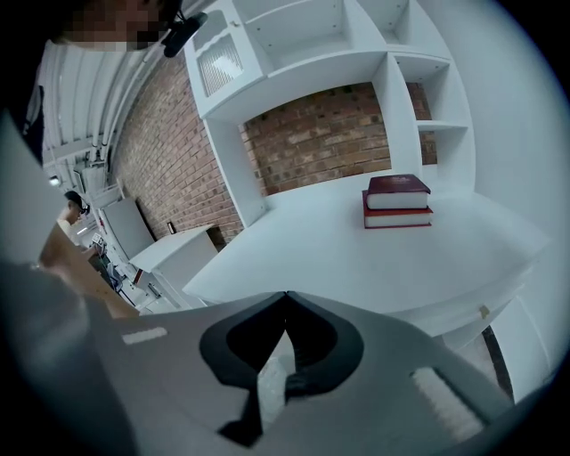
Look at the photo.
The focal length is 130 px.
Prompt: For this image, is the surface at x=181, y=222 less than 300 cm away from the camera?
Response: yes

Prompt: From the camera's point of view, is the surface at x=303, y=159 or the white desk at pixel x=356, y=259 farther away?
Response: The surface at x=303, y=159, it's more distant.

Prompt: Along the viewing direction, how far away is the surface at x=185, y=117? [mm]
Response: Estimated at 673 mm.

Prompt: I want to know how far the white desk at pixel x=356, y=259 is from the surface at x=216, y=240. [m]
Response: Approximately 1.202 m.

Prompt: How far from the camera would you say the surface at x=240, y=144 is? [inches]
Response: 23.7 in from the camera.

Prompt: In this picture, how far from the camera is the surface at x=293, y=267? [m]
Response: The surface at x=293, y=267 sits about 0.272 m away.

